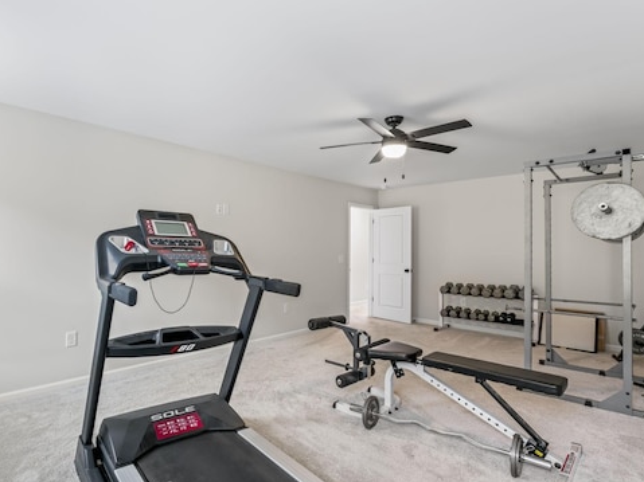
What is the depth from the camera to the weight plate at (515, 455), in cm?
194.5
